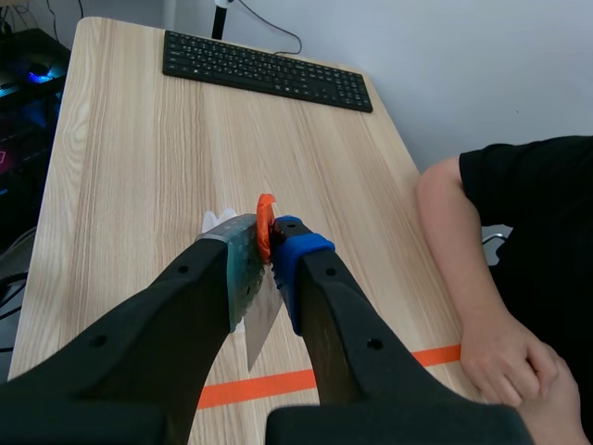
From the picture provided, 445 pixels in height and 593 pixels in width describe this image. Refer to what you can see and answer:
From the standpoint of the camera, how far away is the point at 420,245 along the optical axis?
1.897ft

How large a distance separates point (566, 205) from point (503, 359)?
22.2 centimetres

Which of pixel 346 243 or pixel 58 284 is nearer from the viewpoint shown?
pixel 58 284

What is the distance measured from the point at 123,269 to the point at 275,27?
2.381 feet

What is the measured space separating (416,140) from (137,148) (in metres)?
0.641

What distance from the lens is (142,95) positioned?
564mm

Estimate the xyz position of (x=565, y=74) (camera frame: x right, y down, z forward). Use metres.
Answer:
(0.492, -0.272, 0.666)

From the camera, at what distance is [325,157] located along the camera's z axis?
2.053 ft

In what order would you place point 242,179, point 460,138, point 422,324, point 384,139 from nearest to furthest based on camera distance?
1. point 422,324
2. point 242,179
3. point 384,139
4. point 460,138

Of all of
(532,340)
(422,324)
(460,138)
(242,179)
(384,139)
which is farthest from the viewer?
(460,138)

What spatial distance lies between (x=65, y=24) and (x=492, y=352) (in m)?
1.311

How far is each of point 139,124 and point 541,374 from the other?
61.6 cm

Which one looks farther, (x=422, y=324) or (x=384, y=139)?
(x=384, y=139)

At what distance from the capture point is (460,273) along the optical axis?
0.516 metres

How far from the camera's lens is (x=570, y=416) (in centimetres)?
41.7

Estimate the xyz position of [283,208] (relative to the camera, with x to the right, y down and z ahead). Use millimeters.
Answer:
(-27, -18, 528)

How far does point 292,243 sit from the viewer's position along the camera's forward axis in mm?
106

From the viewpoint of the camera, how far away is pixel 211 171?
0.524 m

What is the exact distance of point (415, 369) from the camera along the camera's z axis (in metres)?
0.061

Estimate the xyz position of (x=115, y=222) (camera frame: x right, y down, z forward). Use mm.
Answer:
(-222, 2, 428)

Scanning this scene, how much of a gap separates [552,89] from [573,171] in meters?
0.316

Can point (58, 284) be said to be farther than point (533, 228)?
No

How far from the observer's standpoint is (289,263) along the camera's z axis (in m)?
0.106
